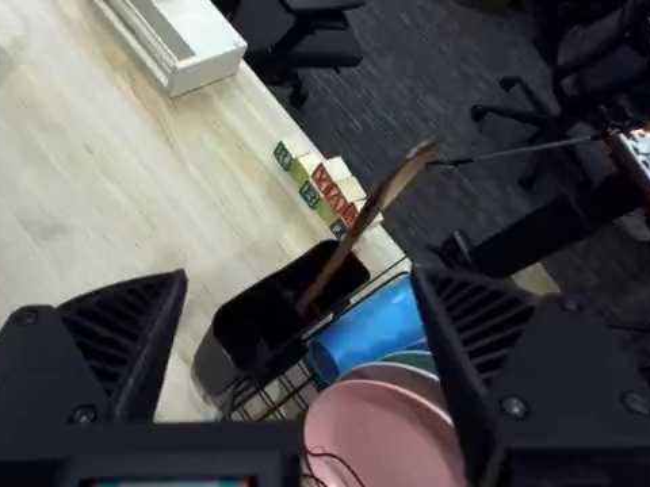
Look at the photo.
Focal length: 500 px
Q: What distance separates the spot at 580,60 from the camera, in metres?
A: 2.01 m
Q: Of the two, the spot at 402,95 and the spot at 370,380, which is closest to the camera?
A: the spot at 370,380
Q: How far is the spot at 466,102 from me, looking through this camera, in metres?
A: 2.49 m
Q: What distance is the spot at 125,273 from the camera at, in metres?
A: 0.48 m
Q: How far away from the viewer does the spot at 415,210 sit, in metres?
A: 1.99 m
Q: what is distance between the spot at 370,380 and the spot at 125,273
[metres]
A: 0.26 m
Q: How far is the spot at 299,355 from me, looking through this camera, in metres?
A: 0.49 m
